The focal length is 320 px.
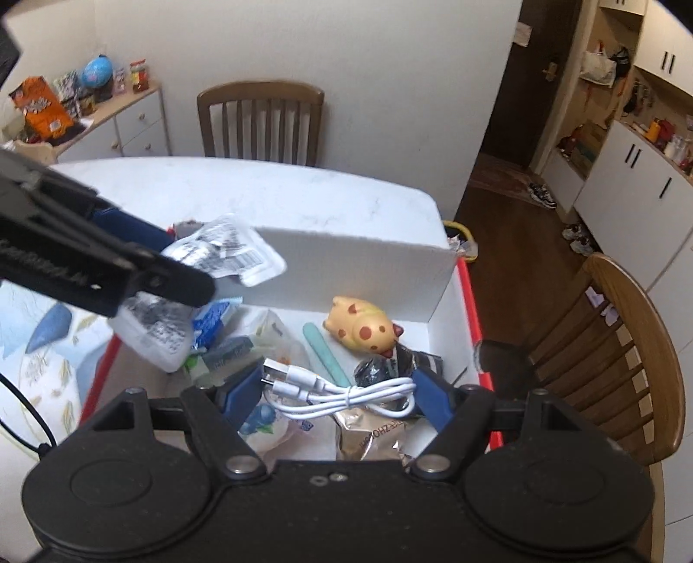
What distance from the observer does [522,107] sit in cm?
206.7

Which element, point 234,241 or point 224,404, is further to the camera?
point 234,241

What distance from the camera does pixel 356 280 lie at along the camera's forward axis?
31.5 centimetres

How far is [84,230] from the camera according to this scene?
0.269 ft

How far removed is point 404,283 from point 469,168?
1052mm

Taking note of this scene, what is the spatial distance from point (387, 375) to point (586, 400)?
1.901ft

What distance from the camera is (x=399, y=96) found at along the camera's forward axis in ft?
3.128

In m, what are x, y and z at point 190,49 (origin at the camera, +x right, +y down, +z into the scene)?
(-0.549, -0.907, 0.831)

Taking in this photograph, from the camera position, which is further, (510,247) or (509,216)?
(509,216)

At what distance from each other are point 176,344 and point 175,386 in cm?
15.8

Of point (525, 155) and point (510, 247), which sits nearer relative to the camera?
point (510, 247)

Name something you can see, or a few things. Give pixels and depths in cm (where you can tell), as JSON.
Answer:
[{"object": "yellow spotted toy", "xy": [364, 327], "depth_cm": 28.4}, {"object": "coiled white USB cable", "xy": [342, 390]}, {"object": "blue patterned mat", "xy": [39, 347]}, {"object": "wooden chair", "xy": [624, 360]}, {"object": "teal stick", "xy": [321, 347], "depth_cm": 32.0}]

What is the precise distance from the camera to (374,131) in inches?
42.08

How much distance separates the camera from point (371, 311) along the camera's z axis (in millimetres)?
296

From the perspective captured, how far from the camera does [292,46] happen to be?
840 mm

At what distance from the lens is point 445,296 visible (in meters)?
0.311

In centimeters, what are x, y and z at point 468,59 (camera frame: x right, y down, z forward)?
(43.1, -79.3, 80.0)

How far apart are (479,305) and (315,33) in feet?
4.319
